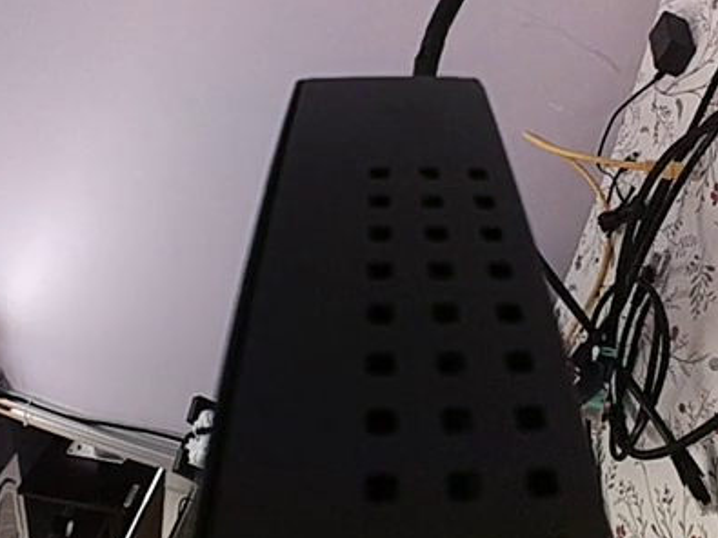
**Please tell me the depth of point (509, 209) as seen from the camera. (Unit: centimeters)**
6.2 cm

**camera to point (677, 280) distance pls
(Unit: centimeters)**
41.9 cm

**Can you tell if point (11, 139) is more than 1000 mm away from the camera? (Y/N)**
N

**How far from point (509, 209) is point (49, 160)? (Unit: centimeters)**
78.2 cm

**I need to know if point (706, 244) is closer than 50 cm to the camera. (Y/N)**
Y

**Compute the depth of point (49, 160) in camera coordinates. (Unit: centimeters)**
71.5 cm

